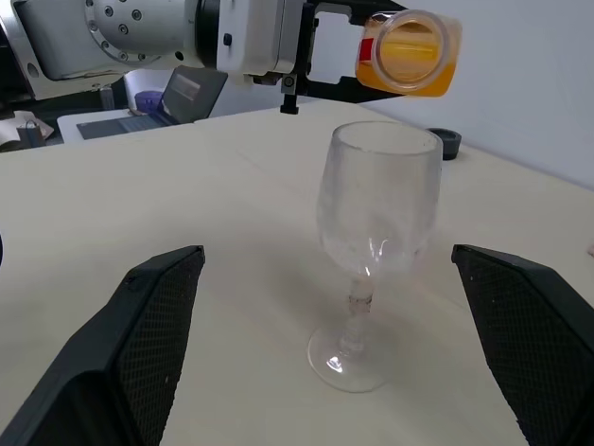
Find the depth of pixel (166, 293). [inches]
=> 3.0 inches
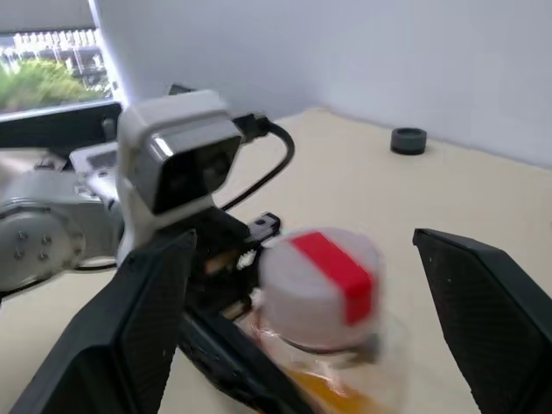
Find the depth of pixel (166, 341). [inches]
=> 3.0 inches
